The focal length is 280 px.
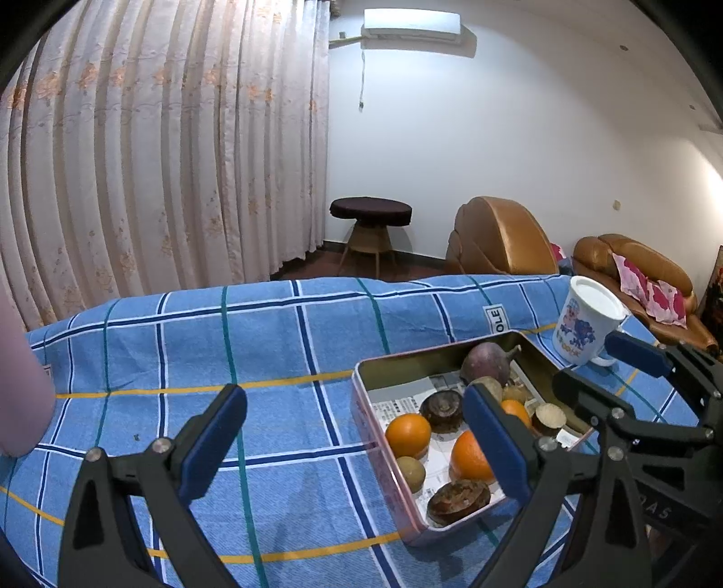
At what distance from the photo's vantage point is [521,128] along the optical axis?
1.657m

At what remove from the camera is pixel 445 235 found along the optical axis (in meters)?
2.302

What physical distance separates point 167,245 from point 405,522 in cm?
116.2

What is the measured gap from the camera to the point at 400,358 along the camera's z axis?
234 millimetres

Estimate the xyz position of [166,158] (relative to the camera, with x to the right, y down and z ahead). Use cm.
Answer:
(-74.0, -59.5, 78.2)

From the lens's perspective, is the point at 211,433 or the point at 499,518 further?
the point at 499,518

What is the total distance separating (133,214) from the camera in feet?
2.455

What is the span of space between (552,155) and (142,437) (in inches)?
113.02

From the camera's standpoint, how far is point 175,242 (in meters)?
0.968

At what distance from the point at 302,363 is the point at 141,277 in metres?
1.009

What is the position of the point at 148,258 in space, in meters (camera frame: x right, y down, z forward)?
(-0.820, -0.205, 0.866)

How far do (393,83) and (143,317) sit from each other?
8.095ft

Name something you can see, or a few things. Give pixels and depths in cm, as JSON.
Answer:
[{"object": "metal tin", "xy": [362, 388], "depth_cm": 19.7}, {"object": "purple round fruit", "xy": [486, 363], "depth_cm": 23.2}, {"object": "round stool", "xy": [371, 221], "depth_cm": 184.0}, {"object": "white lidded mug", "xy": [585, 325], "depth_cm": 25.6}]

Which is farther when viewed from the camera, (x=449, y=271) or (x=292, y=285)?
(x=449, y=271)

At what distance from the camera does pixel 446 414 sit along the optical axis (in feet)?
0.666

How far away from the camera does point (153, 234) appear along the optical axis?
0.841 meters

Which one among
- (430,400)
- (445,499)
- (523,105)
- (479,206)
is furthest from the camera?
(523,105)

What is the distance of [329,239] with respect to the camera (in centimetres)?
251.8
